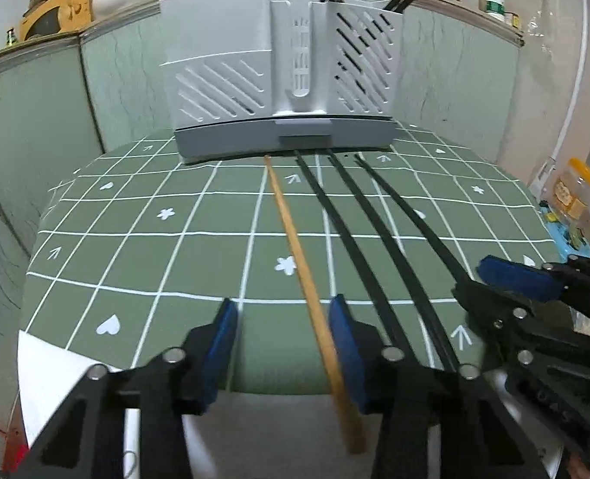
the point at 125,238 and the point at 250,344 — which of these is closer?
the point at 250,344

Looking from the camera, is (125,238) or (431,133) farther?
(431,133)

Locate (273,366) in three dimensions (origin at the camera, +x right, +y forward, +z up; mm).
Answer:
(-9, 108, -57)

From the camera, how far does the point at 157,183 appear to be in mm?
227

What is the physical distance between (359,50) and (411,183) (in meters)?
0.140

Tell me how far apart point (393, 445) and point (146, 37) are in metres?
0.843

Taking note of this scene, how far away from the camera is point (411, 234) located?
0.174 metres

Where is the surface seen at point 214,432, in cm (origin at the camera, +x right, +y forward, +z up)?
(-3.1, 8.3, -7.9)

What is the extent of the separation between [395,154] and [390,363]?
10.27 inches

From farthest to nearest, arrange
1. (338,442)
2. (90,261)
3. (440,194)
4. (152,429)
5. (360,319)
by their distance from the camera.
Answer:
(440,194), (90,261), (360,319), (338,442), (152,429)

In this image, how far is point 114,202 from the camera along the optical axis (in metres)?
0.204

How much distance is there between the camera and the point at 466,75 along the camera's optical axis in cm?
51.7

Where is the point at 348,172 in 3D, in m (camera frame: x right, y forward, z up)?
(0.050, 0.237, 0.062)

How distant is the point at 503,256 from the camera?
0.522 ft

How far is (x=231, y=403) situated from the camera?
94 mm

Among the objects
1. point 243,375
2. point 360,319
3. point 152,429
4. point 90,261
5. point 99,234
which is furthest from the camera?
point 99,234

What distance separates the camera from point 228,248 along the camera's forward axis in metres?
0.162

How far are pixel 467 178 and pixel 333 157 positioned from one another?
0.154m

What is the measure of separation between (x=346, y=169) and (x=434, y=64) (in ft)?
1.885

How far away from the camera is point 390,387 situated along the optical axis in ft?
0.217

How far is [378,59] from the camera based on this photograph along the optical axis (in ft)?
0.703

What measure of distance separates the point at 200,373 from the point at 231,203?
14.7 centimetres

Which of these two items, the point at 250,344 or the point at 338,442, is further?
the point at 250,344
